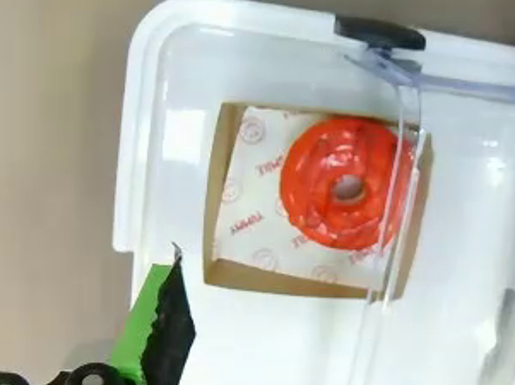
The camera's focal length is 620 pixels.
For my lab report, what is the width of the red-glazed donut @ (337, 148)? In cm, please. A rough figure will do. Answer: 7 cm
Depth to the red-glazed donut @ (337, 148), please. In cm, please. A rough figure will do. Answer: 40 cm
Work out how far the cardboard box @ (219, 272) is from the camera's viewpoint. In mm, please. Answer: 418 mm
